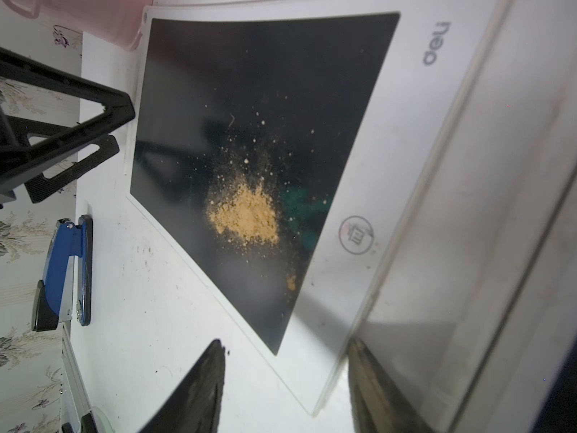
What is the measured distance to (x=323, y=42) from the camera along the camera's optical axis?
96 millimetres

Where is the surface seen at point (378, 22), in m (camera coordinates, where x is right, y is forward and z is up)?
(0.030, 0.083, 0.061)

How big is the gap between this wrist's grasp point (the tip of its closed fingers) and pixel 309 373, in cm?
1.8

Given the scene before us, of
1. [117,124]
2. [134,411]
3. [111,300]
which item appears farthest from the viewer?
[111,300]

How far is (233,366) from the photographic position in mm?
133

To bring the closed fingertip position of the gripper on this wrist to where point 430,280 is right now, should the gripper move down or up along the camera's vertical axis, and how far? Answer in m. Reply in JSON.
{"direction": "up", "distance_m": 0.032}

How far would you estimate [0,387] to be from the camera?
44.2cm

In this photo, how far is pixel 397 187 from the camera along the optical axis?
0.080m

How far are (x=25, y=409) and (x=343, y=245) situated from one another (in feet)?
2.522

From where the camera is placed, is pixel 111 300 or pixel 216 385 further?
pixel 111 300

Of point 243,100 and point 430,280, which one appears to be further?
point 243,100

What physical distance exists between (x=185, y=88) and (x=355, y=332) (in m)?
0.171

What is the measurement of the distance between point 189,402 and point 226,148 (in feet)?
0.361

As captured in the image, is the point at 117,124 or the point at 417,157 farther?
the point at 117,124

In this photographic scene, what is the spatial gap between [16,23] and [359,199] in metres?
0.557

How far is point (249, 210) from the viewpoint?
12.5 centimetres

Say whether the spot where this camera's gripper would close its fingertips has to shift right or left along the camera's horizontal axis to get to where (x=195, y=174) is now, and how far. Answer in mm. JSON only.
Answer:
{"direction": "left", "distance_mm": 58}

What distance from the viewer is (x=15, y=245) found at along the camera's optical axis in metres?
0.401

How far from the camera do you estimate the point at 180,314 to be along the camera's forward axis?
6.86 inches

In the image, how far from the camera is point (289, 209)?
0.108 metres

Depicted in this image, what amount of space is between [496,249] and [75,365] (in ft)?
1.950

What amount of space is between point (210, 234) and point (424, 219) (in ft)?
0.374

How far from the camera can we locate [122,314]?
10.07 inches

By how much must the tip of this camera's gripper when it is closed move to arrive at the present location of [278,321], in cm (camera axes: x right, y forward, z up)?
(-0.2, 1.7, 0.5)

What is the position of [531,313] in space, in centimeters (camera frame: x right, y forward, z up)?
(6.0, 6.2, -2.2)

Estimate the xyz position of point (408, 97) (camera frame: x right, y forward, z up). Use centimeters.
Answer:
(3.8, 7.8, 3.5)

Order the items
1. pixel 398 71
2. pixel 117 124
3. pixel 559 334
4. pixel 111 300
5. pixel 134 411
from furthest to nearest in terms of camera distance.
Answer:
pixel 111 300
pixel 134 411
pixel 117 124
pixel 398 71
pixel 559 334
